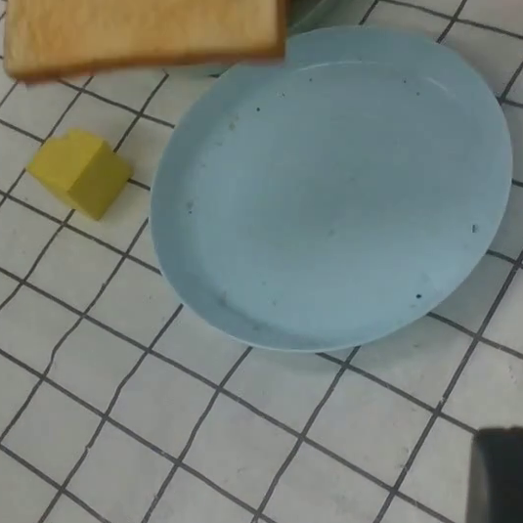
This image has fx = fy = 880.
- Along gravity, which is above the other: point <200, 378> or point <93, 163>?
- Point <93, 163>
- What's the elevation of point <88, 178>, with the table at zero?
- 1.1 in
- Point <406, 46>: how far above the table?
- 0.7 in
